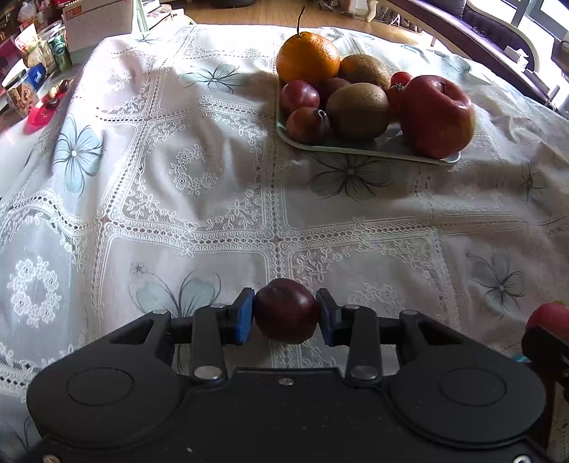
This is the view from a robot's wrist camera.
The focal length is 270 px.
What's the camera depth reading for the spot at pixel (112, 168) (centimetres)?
18.6 centimeters.

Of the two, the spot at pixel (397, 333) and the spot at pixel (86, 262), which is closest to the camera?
The spot at pixel (397, 333).

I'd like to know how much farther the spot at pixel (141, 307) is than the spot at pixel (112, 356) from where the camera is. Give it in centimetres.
8.9 centimeters.

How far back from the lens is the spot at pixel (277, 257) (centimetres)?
19.5 centimeters.

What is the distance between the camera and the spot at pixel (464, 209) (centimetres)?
21.2 centimeters.

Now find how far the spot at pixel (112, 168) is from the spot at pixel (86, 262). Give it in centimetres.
8.4 centimeters.

